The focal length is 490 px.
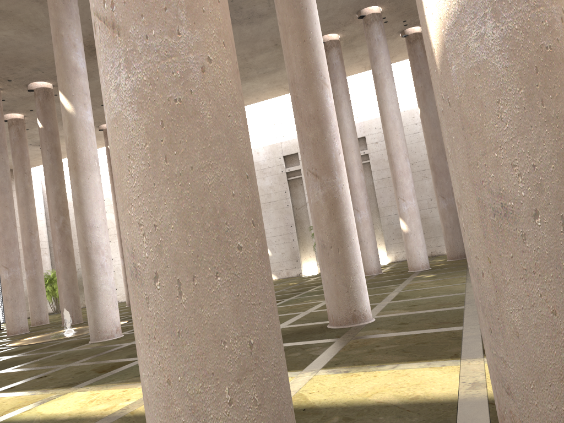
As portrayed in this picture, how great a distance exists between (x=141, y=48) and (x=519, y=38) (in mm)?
1985

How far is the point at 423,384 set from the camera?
470cm

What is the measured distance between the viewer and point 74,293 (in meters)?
20.6

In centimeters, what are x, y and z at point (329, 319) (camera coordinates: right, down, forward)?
(86, 198, 896)

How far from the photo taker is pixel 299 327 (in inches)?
375

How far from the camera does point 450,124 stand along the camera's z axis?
289 centimetres

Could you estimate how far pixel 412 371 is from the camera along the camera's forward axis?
5.20 metres

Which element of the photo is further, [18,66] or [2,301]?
[2,301]

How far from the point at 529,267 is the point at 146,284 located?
1.98 metres

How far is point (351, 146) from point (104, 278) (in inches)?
469

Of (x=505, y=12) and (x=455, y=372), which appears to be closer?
(x=505, y=12)

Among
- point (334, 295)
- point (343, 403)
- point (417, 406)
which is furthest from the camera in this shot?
point (334, 295)

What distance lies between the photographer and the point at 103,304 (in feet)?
41.8

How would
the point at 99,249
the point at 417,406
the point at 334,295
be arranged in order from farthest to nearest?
the point at 99,249 → the point at 334,295 → the point at 417,406

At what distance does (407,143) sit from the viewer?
2714 centimetres

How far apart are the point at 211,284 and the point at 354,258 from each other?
261 inches

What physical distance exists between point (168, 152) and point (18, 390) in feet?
23.7

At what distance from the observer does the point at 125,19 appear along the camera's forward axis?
2.52 metres

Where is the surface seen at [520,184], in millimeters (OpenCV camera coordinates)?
(1260, -144, 2583)

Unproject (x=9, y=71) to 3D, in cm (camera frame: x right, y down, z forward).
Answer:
(-1098, -565, 1968)

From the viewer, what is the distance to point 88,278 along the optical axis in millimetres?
12788

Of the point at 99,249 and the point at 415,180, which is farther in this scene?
the point at 415,180

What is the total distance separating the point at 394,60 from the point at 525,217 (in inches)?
977
